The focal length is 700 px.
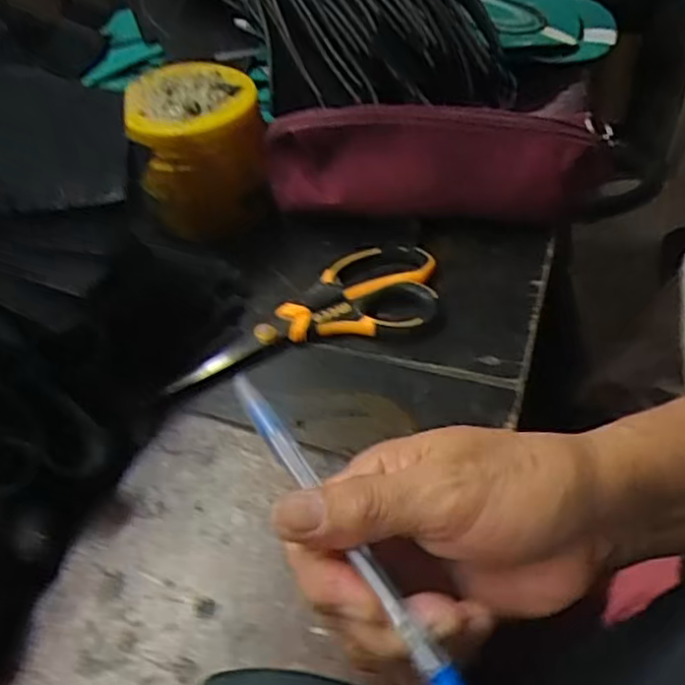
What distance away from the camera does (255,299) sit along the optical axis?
0.470 meters

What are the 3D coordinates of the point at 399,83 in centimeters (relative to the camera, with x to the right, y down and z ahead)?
(4.2, -19.5, 52.8)

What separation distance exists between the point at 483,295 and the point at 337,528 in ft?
0.864

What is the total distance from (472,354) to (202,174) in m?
0.216

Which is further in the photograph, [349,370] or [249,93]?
[249,93]

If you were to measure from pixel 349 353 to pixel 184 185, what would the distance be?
165 millimetres

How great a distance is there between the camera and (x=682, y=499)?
261 millimetres

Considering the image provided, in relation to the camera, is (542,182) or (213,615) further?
(542,182)

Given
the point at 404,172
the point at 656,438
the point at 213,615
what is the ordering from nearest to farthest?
the point at 656,438
the point at 213,615
the point at 404,172

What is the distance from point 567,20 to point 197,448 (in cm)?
57.4

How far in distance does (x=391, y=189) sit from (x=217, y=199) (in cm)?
11.9

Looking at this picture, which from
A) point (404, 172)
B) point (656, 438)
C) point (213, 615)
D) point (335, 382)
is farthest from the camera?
point (404, 172)

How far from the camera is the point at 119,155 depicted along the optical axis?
1.317ft

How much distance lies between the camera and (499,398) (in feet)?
1.284

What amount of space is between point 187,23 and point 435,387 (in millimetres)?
450

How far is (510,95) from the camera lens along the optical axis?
590 millimetres

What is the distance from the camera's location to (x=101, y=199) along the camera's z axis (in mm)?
375

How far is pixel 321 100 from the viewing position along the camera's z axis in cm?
53.4

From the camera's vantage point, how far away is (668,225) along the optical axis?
5.613 feet

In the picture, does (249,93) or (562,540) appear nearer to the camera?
(562,540)

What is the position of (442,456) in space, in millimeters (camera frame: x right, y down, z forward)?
(34, 39, 239)

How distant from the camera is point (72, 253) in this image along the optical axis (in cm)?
36.9

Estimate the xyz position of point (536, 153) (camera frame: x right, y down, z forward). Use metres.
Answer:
(0.124, -0.121, 0.450)
